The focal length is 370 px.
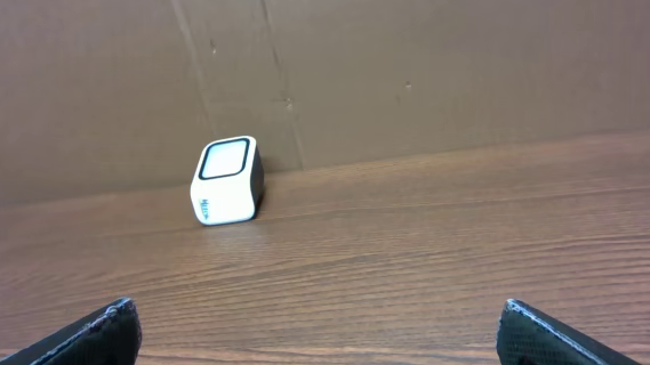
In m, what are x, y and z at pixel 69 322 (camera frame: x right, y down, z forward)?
(-0.282, 0.154, 0.398)

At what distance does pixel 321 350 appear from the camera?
1.010ft

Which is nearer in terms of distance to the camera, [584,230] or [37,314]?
[584,230]

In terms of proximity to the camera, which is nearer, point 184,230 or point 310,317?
point 310,317

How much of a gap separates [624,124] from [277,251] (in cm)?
53.9

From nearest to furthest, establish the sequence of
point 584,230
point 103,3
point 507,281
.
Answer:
1. point 507,281
2. point 584,230
3. point 103,3

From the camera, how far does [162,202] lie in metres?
0.647

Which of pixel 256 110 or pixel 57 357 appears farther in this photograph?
pixel 256 110

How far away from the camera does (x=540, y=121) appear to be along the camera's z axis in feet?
1.866

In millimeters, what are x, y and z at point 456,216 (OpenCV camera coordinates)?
(157, 40, 445)

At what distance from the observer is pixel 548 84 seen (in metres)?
0.545

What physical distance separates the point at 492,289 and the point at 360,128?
1.153 ft

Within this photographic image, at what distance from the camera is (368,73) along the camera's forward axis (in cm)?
57.5

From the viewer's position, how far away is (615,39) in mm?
507

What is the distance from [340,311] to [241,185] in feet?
0.795

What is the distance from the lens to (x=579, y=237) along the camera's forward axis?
37.1cm

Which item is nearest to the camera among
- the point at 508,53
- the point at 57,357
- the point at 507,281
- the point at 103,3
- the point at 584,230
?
the point at 57,357

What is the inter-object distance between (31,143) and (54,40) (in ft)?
0.778

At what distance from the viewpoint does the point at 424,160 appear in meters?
0.599

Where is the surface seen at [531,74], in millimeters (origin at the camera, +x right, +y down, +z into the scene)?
(300, -157, 542)

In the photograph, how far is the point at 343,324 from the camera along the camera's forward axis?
329 mm

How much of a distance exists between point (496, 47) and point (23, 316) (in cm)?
70.4

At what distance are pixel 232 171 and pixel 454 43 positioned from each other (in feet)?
1.211
